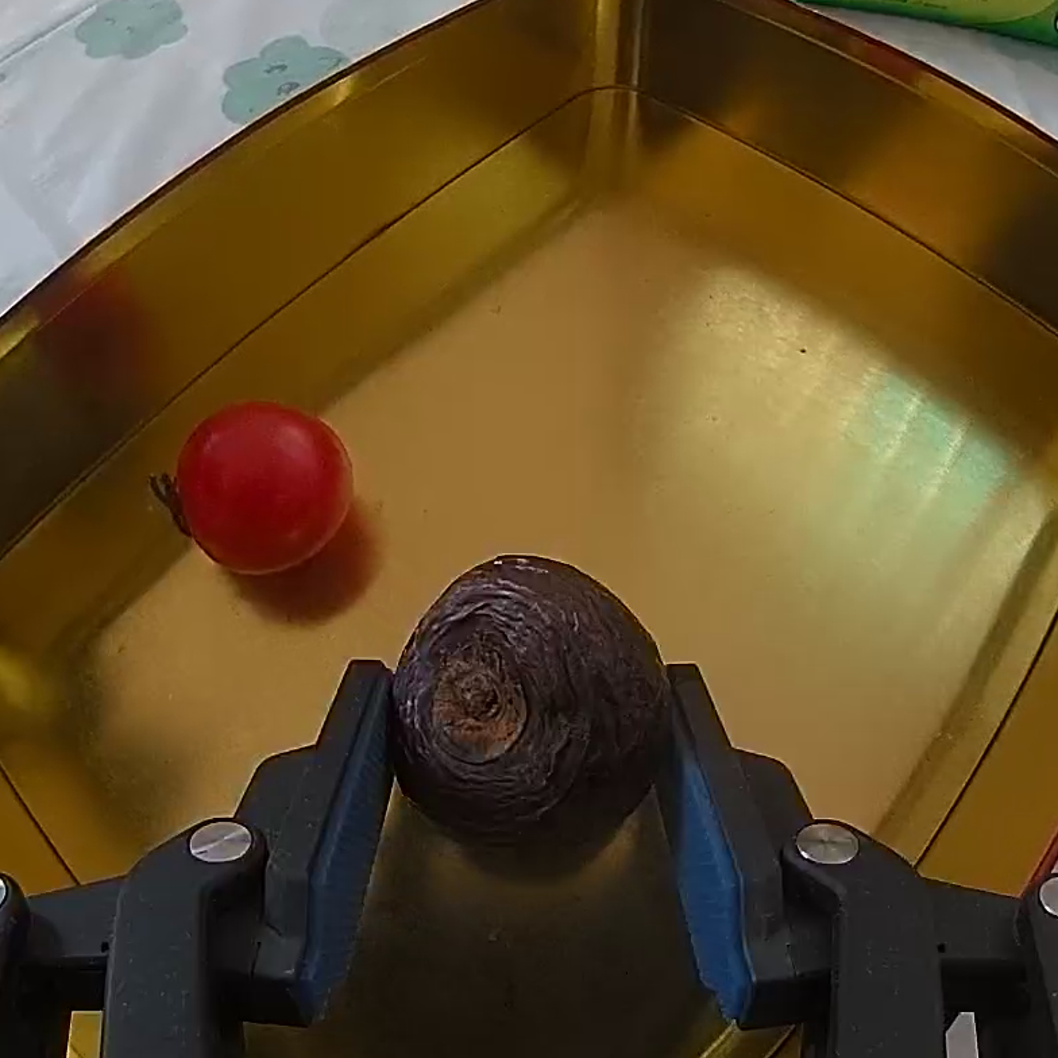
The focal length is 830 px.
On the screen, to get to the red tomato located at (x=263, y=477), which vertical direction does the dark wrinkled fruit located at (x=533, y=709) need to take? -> Up
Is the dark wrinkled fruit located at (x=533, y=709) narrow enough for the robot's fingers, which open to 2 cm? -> No
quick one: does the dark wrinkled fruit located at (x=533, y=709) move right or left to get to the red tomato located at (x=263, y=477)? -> Left
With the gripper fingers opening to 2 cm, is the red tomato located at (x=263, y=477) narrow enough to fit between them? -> No
